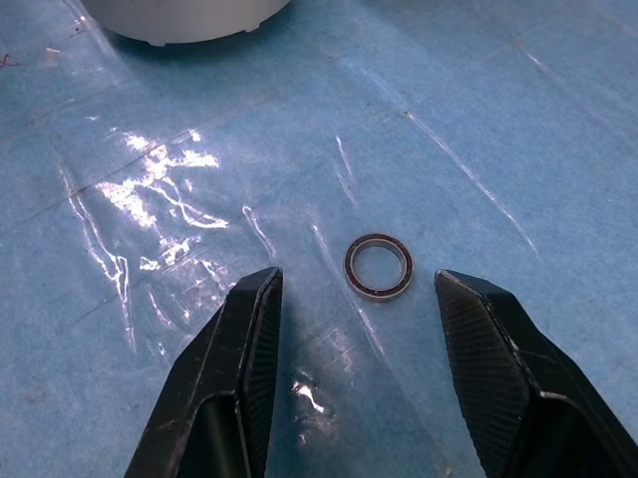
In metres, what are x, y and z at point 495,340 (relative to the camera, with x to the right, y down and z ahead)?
(0.033, 0.018, 0.071)

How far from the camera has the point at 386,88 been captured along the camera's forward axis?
5.85 inches

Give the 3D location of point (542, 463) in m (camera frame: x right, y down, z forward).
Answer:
(0.037, 0.036, 0.063)

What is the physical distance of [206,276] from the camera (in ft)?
0.381

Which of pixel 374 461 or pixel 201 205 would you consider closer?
pixel 374 461

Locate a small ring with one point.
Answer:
(380, 265)

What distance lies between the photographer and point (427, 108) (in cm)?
14.5

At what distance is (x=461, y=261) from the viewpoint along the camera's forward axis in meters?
0.118

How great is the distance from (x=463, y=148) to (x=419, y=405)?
87 millimetres

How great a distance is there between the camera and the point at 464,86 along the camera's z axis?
5.88 inches

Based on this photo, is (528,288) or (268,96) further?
(268,96)

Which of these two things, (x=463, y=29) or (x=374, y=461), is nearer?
(x=374, y=461)

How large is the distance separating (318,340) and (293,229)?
1.38 inches

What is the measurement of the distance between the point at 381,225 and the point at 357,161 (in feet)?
0.083

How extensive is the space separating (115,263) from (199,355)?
0.065 meters

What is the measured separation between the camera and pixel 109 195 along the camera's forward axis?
0.128 meters

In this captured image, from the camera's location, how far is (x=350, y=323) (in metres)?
0.109

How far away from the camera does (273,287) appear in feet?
0.316
